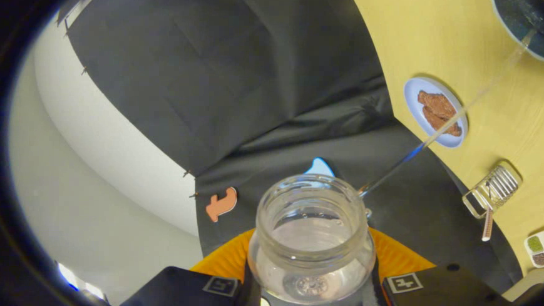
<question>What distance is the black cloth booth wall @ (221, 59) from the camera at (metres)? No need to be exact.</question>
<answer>It's about 0.92 metres away.</answer>
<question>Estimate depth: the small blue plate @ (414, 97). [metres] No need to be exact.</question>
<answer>0.38 metres, roughly.</answer>
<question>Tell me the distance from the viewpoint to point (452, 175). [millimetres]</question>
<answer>464 millimetres from the camera.</answer>
